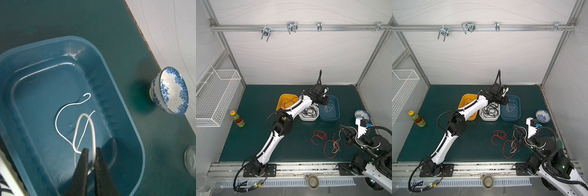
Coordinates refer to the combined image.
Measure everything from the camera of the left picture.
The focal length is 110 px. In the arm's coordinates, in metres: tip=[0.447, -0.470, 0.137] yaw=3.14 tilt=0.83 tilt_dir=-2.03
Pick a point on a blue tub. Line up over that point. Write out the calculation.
Blue tub: pixel (129, 116)
Going straight down, the gripper lands at: (59, 139)
Offset right in the image ≈ 0.100 m
Offset up in the image ≈ 0.035 m
Image right, in the arm's axes = (cos(yaw), sin(yaw)) = (cos(3.14), sin(3.14)) = (-1.000, 0.002)
Image up, in the arm's axes = (-sin(yaw), cos(yaw)) = (-0.002, -1.000)
Move = offset right * image right + offset up * image up = 0.100 * (-1.000, 0.002) + 0.035 * (-0.002, -1.000) = (-0.100, -0.035) m
New position = tip + move = (0.447, -0.470) + (-0.100, -0.035) = (0.347, -0.505) m
Distance to move = sqrt((-0.100)^2 + (-0.035)^2) = 0.106 m
Already lined up (within 0.02 m)? 0.106 >= 0.02, so no
